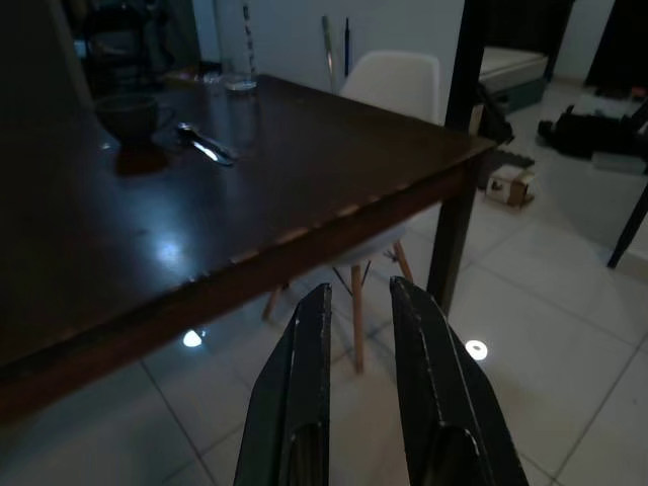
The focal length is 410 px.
**What depth would a depth sensor at the camera report for the spot at 248,150? Give it in centimeters. Return JSON.**
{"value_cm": 63.3}

**I'm trying to figure out if the spot at 35,470 or the spot at 314,341 is closer to the camera. Which? Return JSON.**
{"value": "spot at 314,341"}

**What is the distance between the camera and the spot at 485,423? Give it in centimeters. Return JSON.**
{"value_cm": 6.7}

**Determine the distance from the spot at 248,150 to the spot at 448,268. Give it in centimeters. Return JSON.**
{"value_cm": 41.3}

**What's nearer the camera in this picture, the spot at 141,226 or the spot at 191,296? Return JSON.**
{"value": "spot at 191,296"}

